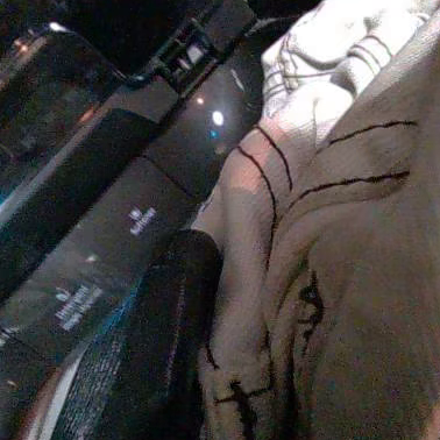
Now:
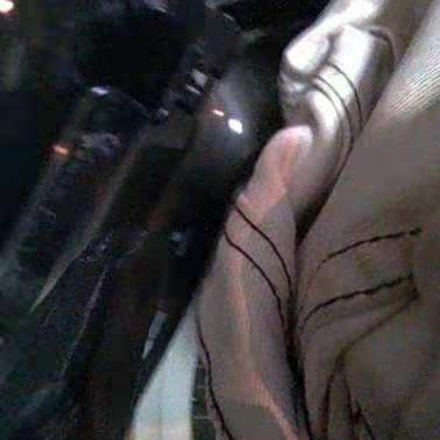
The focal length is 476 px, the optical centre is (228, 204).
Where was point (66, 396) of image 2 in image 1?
moved
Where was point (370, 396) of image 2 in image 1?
on the gripper
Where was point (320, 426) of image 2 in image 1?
on the gripper
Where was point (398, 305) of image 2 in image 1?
on the gripper
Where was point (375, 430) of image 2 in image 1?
on the gripper
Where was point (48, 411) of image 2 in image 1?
on the gripper
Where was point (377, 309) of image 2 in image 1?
on the gripper
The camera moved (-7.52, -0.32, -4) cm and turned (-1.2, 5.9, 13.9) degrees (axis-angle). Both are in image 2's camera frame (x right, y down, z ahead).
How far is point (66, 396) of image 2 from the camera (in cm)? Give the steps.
Match in image 1: it moved, so can't triangulate
Depth ~ 6.5 cm
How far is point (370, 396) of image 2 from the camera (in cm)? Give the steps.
Match in image 1: it moves with the camera, so can't triangulate
Depth ~ 6.8 cm
